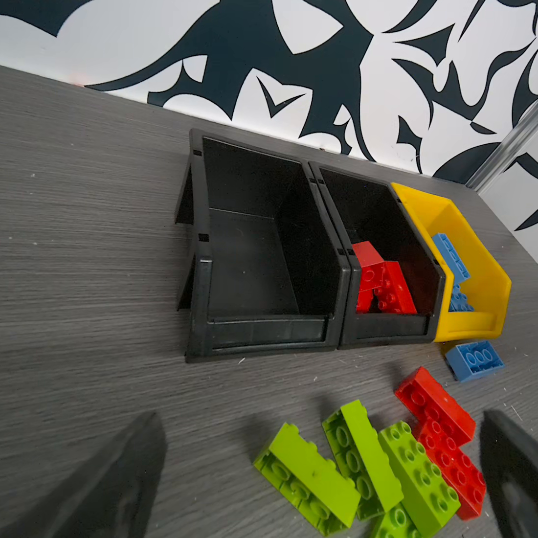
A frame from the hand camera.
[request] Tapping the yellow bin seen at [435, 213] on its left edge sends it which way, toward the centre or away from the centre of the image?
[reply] Away from the centre.
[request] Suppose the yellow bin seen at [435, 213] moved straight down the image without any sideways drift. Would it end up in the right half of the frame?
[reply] Yes.
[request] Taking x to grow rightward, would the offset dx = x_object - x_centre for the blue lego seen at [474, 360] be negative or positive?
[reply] Positive.
